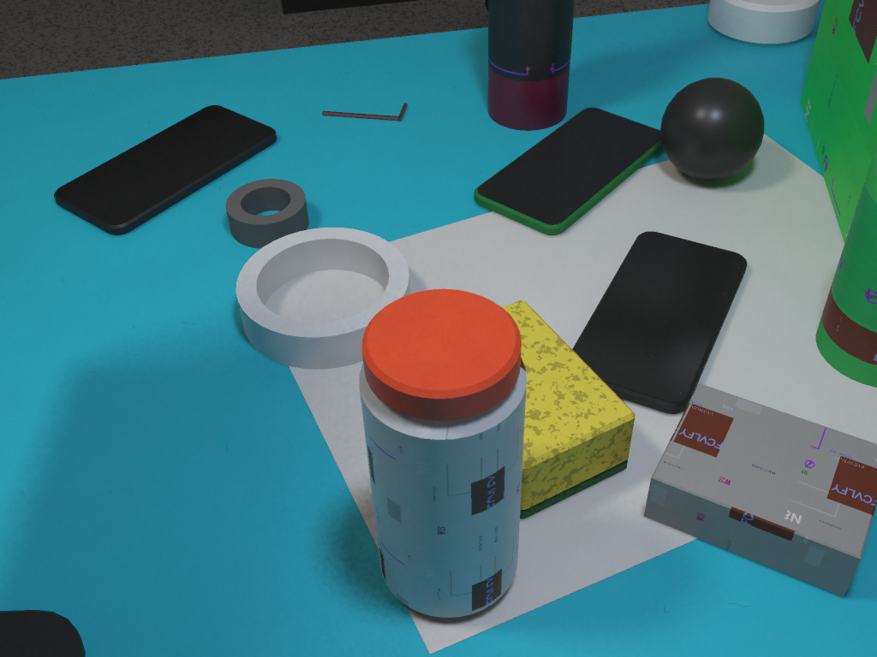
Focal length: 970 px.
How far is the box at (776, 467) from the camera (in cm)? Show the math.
Actual span ≈ 7.2 cm
Edge pixels: (741, 554), (797, 416)
Span in the image = √((797 − 741)² + (554 − 416)²) = 149 px
Depth = focal length × actual span / span in the image = 970 × 7.2 / 149 = 46.9 cm
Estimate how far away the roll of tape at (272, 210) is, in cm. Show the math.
Actual span ≈ 4.9 cm
Edge pixels: (229, 220), (306, 204)
Span in the image = √((306 − 229)² + (220 − 204)²) = 79 px
Depth = focal length × actual span / span in the image = 970 × 4.9 / 79 = 60.2 cm
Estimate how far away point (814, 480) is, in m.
0.432
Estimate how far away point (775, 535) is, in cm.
41.9
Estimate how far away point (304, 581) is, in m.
0.436
